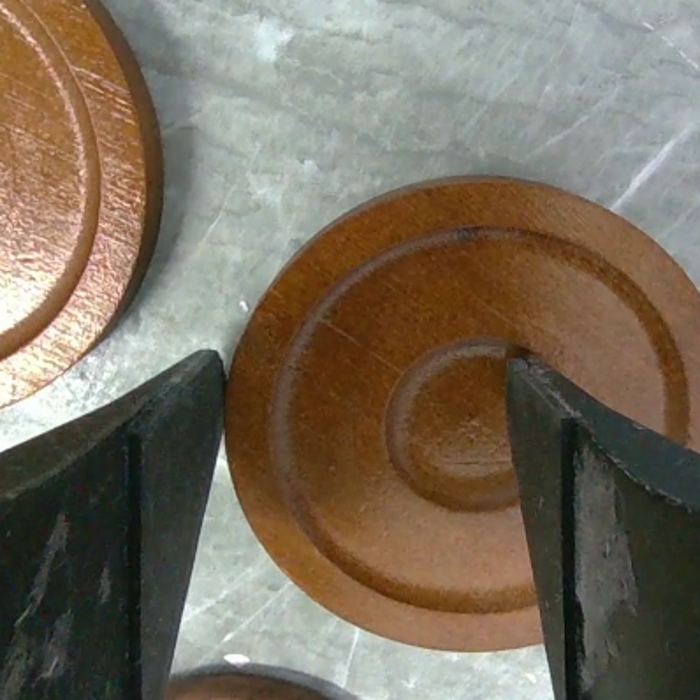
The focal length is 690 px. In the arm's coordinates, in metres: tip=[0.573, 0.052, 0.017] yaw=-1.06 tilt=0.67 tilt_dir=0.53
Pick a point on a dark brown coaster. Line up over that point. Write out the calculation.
Dark brown coaster: at (368, 449)
Going straight down, the gripper lands at: (376, 359)
Offset right in the image ≈ -0.002 m
Offset up in the image ≈ -0.022 m
Image right, in the arm's axes = (cos(yaw), sin(yaw)) = (cos(-1.06), sin(-1.06)) = (0.489, -0.872)
Image up, in the arm's axes = (-sin(yaw), cos(yaw)) = (0.872, 0.489)
Move = offset right × image right + offset up × image up = -0.002 × (0.489, -0.872) + (-0.022) × (0.872, 0.489) = (-0.020, -0.009) m
Goal = tip + move = (0.573, 0.052) + (-0.020, -0.009) = (0.553, 0.043) m
Distance to move = √((-0.020)² + (-0.009)²) = 0.022 m
Lined up already (within 0.02 m)? 0.022 ≥ 0.02, so no
